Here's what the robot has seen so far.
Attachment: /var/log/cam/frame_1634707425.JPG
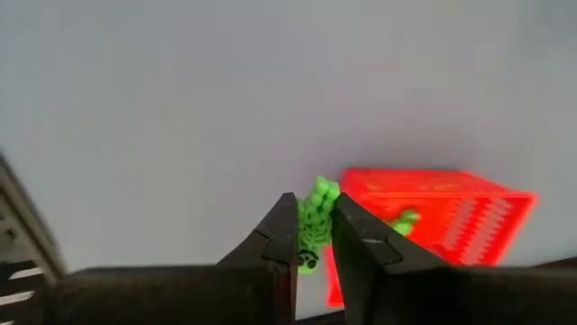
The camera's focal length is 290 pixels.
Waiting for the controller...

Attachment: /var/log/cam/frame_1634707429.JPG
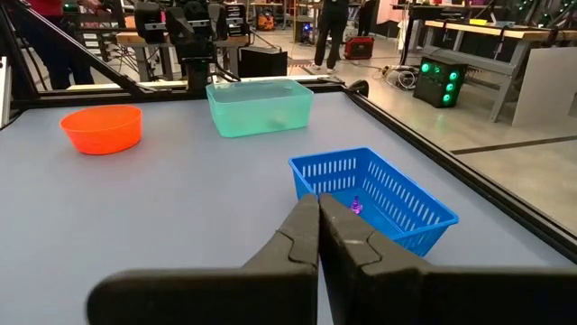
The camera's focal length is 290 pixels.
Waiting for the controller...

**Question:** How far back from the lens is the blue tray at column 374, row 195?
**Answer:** 0.352 meters

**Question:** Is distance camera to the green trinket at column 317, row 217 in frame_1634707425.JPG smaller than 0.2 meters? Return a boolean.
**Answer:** True

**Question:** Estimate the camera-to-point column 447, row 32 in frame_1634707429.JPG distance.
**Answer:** 2.944 meters

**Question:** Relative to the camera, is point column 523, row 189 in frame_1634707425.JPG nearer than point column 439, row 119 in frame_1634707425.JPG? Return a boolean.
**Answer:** False

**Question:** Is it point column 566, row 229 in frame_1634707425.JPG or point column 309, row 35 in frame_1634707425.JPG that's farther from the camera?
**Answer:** Point column 566, row 229 in frame_1634707425.JPG

